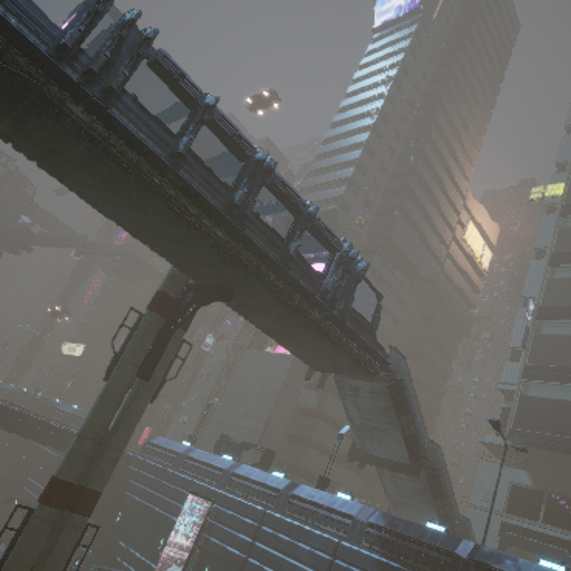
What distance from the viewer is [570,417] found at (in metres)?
36.5

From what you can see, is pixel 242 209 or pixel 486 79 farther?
pixel 486 79

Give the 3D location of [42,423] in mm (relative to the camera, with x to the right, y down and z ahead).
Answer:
(-18544, 10857, 39422)

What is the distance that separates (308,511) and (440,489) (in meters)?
8.46

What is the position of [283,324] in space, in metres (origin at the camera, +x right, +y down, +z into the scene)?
(0.03, 2.00, 24.26)

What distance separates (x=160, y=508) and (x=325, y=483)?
521 inches

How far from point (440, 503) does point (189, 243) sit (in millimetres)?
22736

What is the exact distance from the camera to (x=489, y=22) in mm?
78720

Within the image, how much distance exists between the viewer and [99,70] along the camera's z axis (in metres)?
16.6

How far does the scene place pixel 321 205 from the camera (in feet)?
203

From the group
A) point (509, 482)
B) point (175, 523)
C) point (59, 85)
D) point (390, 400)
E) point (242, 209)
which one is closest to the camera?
point (59, 85)

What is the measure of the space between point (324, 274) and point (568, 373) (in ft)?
90.3

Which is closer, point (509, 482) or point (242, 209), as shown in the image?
point (242, 209)

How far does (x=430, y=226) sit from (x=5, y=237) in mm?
56611

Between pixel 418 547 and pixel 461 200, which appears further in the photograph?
pixel 461 200

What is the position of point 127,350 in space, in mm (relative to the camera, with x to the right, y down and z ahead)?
(-6952, 3037, 22800)

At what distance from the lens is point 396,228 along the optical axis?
197ft

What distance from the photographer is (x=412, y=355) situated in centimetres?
6753

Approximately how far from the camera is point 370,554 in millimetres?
23494

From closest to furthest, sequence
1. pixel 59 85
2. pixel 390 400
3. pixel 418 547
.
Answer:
pixel 59 85, pixel 418 547, pixel 390 400

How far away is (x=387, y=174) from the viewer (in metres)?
66.0

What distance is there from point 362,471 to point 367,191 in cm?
3440

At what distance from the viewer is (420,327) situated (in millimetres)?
68801
